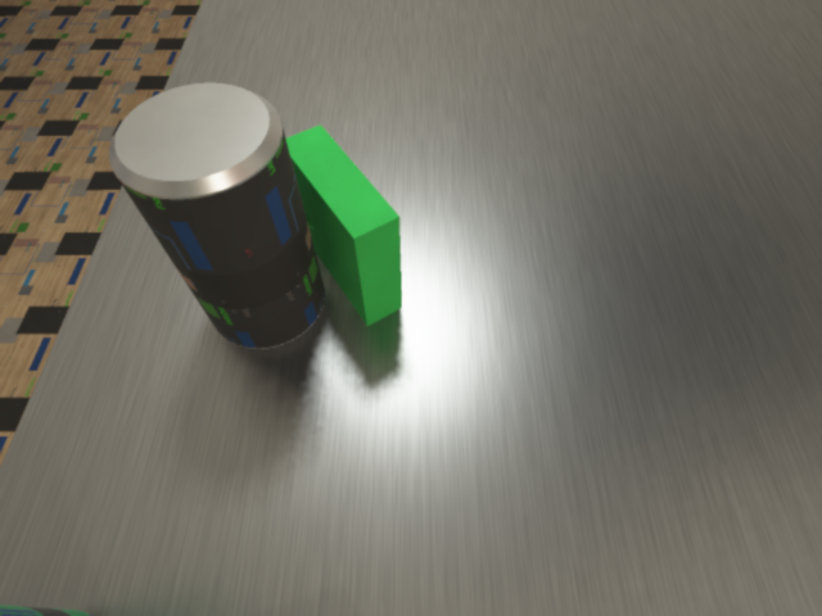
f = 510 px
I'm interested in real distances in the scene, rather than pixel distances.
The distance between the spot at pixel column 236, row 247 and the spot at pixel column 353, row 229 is 5.1 centimeters.
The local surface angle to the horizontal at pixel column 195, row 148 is 0°.
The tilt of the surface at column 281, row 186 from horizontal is 90°.
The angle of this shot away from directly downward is 33°.
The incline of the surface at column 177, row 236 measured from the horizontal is 90°.
